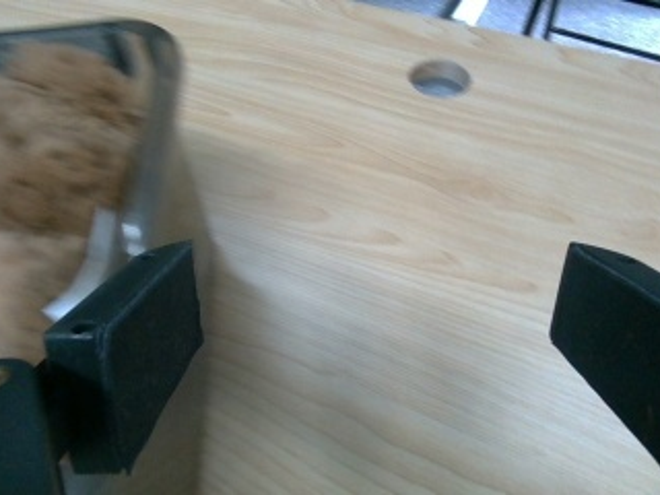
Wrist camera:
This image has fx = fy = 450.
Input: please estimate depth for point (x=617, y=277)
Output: Roughly 8.0 cm.
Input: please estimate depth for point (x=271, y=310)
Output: Roughly 25.9 cm.
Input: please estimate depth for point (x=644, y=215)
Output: Roughly 28.4 cm.
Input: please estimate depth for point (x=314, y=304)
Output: Roughly 26.0 cm.
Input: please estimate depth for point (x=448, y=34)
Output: Roughly 40.3 cm.
